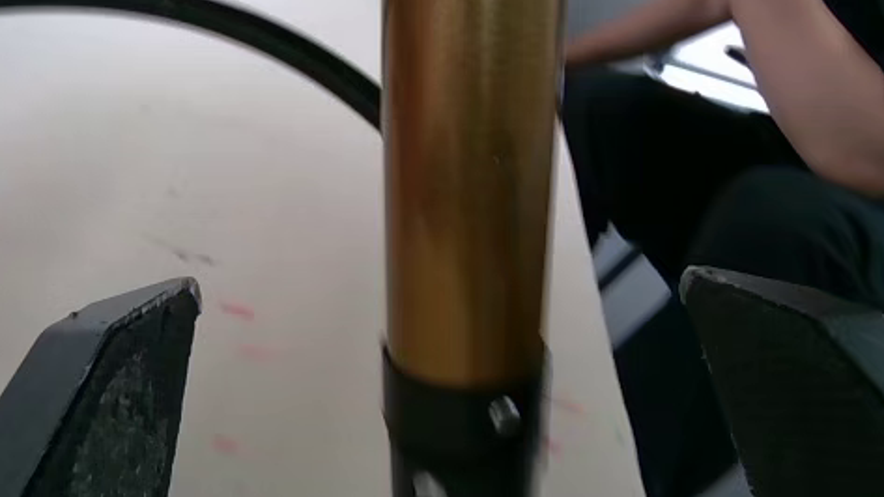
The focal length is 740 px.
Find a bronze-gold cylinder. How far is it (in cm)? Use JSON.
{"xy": [468, 56], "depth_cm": 9.0}
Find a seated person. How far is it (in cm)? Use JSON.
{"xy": [823, 21], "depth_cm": 69.7}
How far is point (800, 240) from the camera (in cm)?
67.0
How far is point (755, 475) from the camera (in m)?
0.086
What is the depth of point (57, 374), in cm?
6.9
